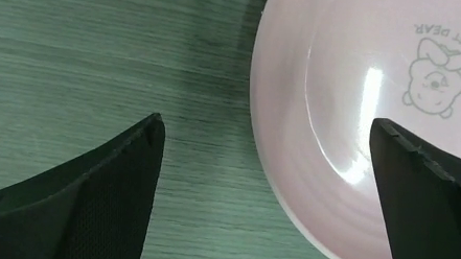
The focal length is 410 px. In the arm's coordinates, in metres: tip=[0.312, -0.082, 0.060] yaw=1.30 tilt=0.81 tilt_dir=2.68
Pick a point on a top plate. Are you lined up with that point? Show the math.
Top plate: at (442, 6)
Spot straight below the gripper: (257, 111)
Gap right in the image ≈ 0.094 m
Gap up in the image ≈ 0.048 m
Image right, in the arm's axes = (cos(yaw), sin(yaw)) = (cos(1.30), sin(1.30)) = (0.267, 0.964)
Image up, in the arm's axes = (-sin(yaw), cos(yaw)) = (-0.964, 0.267)
Move = gap right × image right + gap up × image up = 0.094 × (0.267, 0.964) + 0.048 × (-0.964, 0.267) = (-0.021, 0.103) m
Target = tip + move = (0.312, -0.082) + (-0.021, 0.103) = (0.291, 0.021) m
Distance to move = √((-0.021)² + 0.103²) = 0.105 m
Lined up (within 0.02 m)? 0.105 ≥ 0.02, so no
